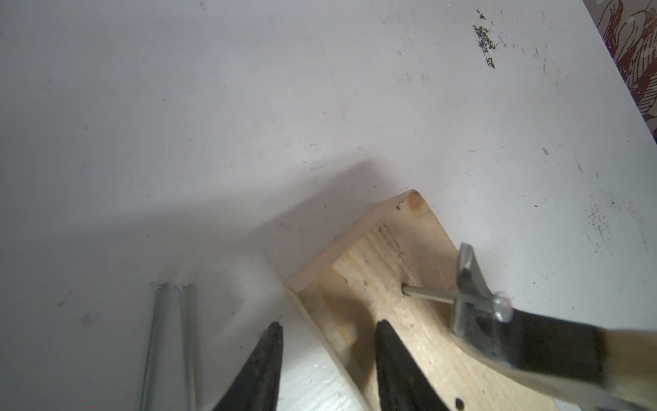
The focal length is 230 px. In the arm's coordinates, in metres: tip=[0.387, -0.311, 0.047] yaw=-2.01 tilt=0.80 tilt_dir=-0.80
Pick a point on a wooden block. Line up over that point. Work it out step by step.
Wooden block: at (395, 247)
Where the gripper would land: (327, 331)
Offset right in the image ≈ 0.032 m
Offset up in the image ≈ 0.033 m
Image right, in the arm's axes = (cos(yaw), sin(yaw)) = (cos(-2.01), sin(-2.01)) = (-0.425, -0.905)
Image up, in the arm's axes = (-sin(yaw), cos(yaw)) = (0.905, -0.425)
Move = offset right · image right + offset up · image up = 0.032 · (-0.425, -0.905) + 0.033 · (0.905, -0.425) = (0.016, -0.043) m
Target = tip + move = (0.387, -0.311) + (0.016, -0.043) = (0.403, -0.354) m
Distance to move = √(0.016² + (-0.043)²) = 0.046 m
Already lined up (within 0.02 m)? 0.046 ≥ 0.02, so no
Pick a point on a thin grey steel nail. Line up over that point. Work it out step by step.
Thin grey steel nail: at (158, 286)
Where the gripper would land: (327, 331)
Offset right in the image ≈ -0.071 m
Offset up in the image ≈ 0.016 m
Image right, in the arm's axes = (cos(yaw), sin(yaw)) = (cos(-2.01), sin(-2.01)) = (-0.425, -0.905)
Image up, in the arm's axes = (-sin(yaw), cos(yaw)) = (0.905, -0.425)
Move = offset right · image right + offset up · image up = -0.071 · (-0.425, -0.905) + 0.016 · (0.905, -0.425) = (0.045, 0.057) m
Target = tip + move = (0.387, -0.311) + (0.045, 0.057) = (0.432, -0.254) m
Distance to move = √(0.045² + 0.057²) = 0.073 m
Already lined up (within 0.02 m)? 0.073 ≥ 0.02, so no
